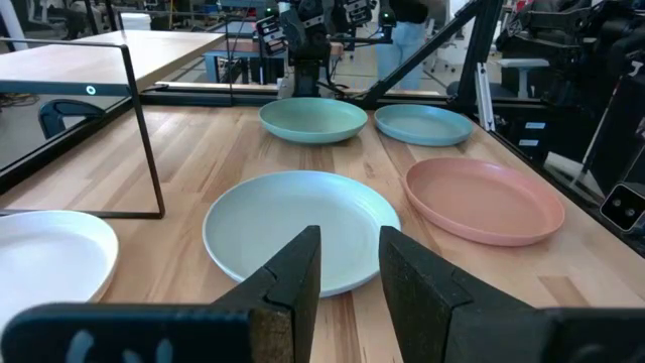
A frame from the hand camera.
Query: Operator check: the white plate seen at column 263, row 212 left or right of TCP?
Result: left
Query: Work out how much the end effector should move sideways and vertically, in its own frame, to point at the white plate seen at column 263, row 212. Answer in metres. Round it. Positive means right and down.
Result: [-0.08, 0.11]
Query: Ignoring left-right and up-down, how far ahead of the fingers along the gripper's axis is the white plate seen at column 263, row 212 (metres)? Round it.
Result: 0.25
